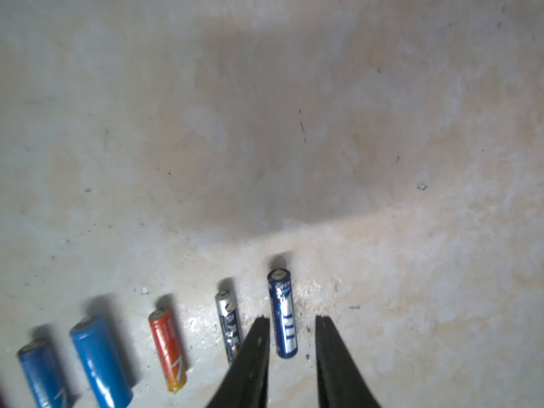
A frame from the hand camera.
> What translation, sideways and vertical only, points the jaws at the blue battery at (90, 334), in cm?
Correction is 9.5 centimetres to the left and 1.7 centimetres down.
> How far in front of the end effector tip, along its axis, is the blue battery at (90, 334), in cm?
1.0 centimetres from the fingertips.
